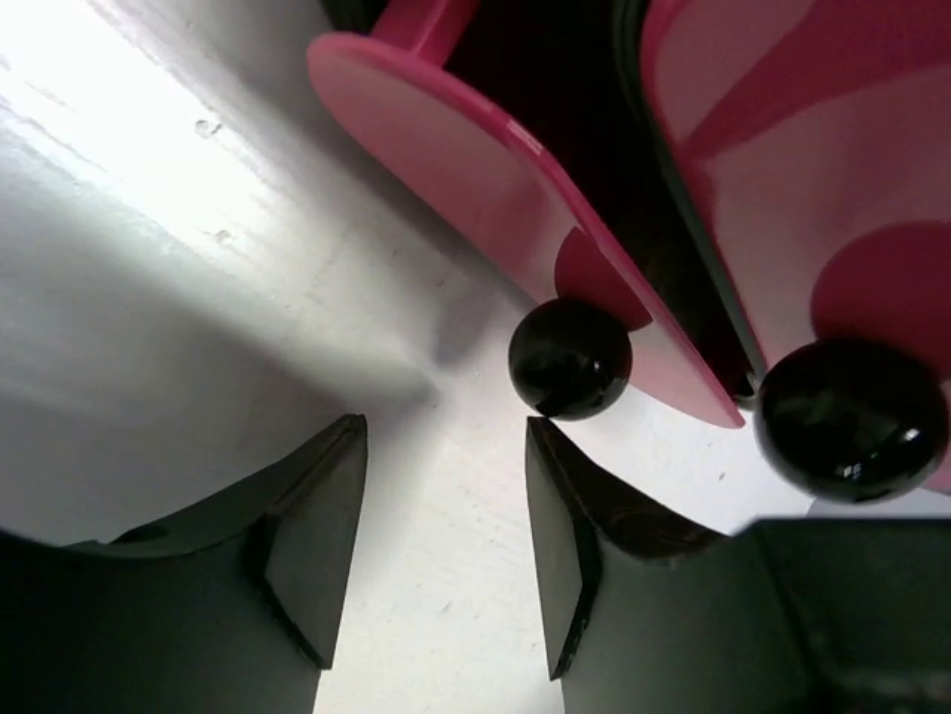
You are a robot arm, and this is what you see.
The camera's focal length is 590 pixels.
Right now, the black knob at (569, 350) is 0.041 metres from the gripper tips.
